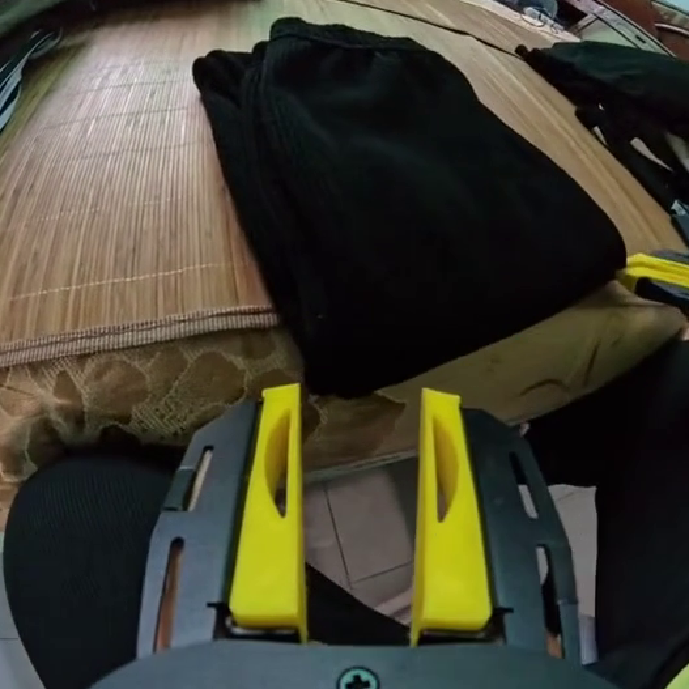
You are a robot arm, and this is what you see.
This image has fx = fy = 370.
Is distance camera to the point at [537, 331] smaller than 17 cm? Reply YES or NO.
NO

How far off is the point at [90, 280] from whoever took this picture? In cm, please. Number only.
22.5

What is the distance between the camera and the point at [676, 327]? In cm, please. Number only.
42.5

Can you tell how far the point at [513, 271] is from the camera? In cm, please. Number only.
27.4

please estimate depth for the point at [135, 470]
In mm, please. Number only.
201

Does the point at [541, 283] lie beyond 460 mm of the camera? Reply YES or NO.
NO

